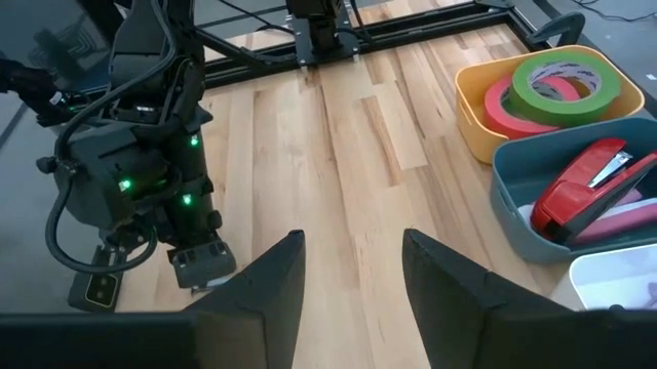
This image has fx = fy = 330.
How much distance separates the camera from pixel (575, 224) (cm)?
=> Approximately 32.8 centimeters.
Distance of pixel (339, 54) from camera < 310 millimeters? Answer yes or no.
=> No.
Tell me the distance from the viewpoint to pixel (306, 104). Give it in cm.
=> Approximately 62.4 centimeters.
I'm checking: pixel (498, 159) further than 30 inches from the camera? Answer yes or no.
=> No.
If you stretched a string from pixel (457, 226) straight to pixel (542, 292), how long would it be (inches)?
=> Approximately 4.7 inches.
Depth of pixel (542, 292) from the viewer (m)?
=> Approximately 0.375 meters.
